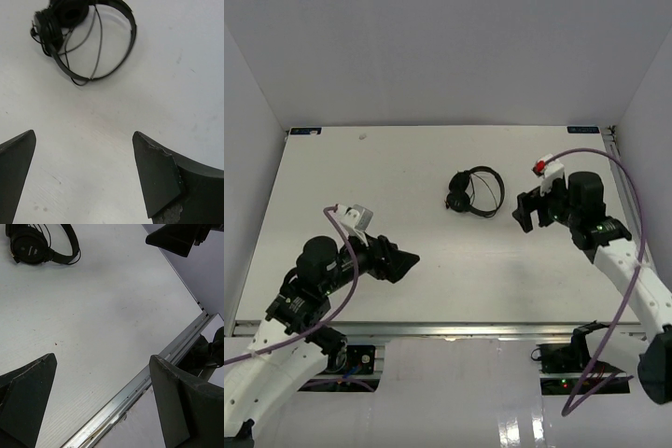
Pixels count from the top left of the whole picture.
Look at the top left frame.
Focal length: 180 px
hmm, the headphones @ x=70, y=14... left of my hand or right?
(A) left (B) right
A
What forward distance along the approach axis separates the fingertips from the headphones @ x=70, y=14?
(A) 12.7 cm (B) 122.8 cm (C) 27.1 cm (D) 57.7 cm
C
